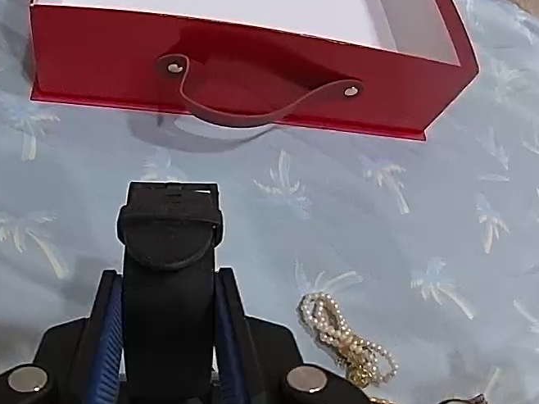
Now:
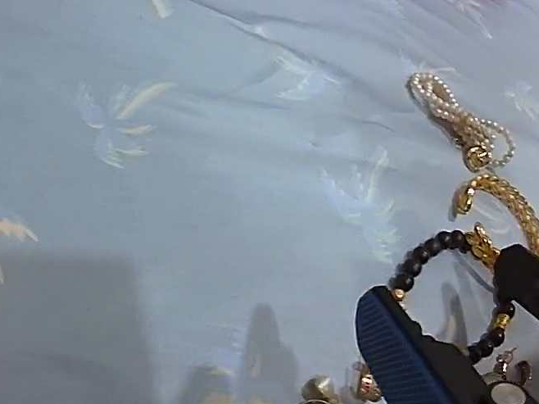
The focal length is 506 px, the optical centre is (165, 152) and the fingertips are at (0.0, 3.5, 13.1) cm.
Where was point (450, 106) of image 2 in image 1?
[336, 331]
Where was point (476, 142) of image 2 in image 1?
[359, 365]
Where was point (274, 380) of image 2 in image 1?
out of view
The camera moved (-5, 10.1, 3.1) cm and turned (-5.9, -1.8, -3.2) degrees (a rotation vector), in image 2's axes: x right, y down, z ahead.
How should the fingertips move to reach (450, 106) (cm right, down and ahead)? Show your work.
In image 1: (336, 331)
Lens distortion: too large to triangulate
Estimated depth: about 23.5 cm
Right of the camera: about 15.0 cm
Down from the camera: about -2.4 cm
From the fingertips = (right, down, depth) - fingertips = (15.0, -2.4, 23.5) - (0.0, 3.5, 13.1) = (15.0, -5.9, 10.4) cm
Between the fingers? no
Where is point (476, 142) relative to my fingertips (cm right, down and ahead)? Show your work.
In image 1: (359, 365)
Lens distortion: too large to triangulate
Estimated depth: about 22.3 cm
Right of the camera: about 15.9 cm
Down from the camera: about -0.5 cm
From the fingertips = (right, down, depth) - fingertips = (15.9, -0.5, 22.3) - (0.0, 3.5, 13.1) = (15.9, -4.0, 9.2) cm
Between the fingers? no
